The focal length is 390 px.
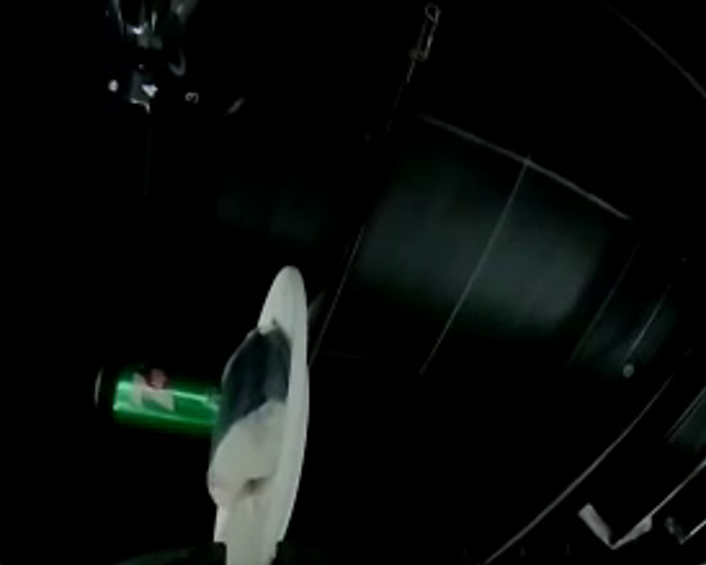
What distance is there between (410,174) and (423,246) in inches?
2.80

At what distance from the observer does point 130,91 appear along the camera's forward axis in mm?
107

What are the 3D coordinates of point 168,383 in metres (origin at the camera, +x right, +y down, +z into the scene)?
(-0.132, 0.071, 0.252)

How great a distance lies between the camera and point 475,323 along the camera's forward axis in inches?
17.44

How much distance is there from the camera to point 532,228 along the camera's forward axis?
425 millimetres

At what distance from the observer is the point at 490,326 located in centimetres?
45.1

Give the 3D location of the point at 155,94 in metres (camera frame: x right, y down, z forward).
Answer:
(-0.058, -0.062, 0.110)

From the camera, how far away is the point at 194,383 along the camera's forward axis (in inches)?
10.33

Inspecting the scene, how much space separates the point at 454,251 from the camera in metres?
0.41

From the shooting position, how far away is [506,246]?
0.42 metres

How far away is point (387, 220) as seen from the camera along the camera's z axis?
38.1cm

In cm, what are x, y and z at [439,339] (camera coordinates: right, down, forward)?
(9.6, 6.0, 43.5)

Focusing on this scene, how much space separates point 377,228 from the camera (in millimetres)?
381
